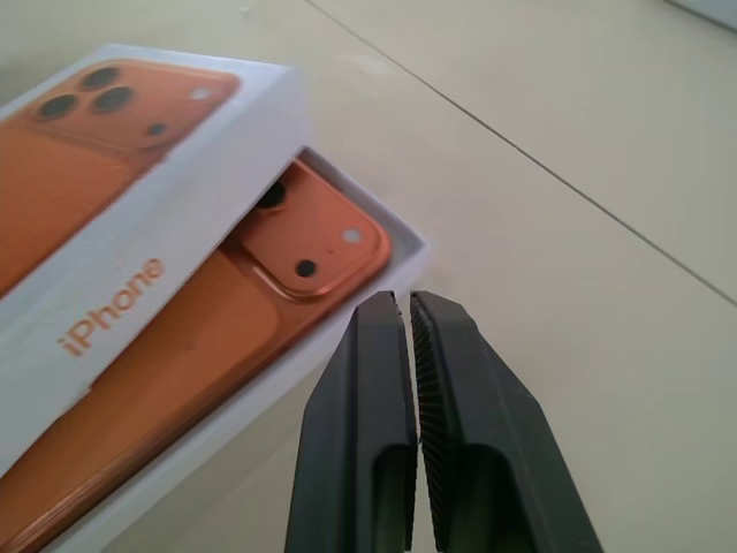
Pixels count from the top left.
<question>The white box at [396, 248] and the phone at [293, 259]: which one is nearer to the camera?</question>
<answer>the phone</answer>
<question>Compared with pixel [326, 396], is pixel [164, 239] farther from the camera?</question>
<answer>yes</answer>
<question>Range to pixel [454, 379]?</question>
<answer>around 6.6 centimeters</answer>
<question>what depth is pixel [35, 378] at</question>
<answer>around 11.0 centimeters</answer>
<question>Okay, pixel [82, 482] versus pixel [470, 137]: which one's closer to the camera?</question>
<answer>pixel [82, 482]</answer>
